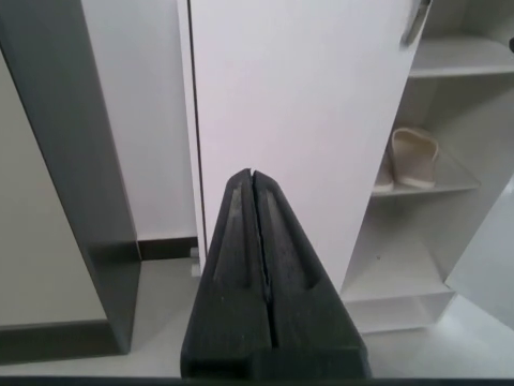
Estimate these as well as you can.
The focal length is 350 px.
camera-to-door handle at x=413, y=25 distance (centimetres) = 26.7
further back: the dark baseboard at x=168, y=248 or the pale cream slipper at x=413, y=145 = dark baseboard
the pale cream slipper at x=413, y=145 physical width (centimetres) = 6.0
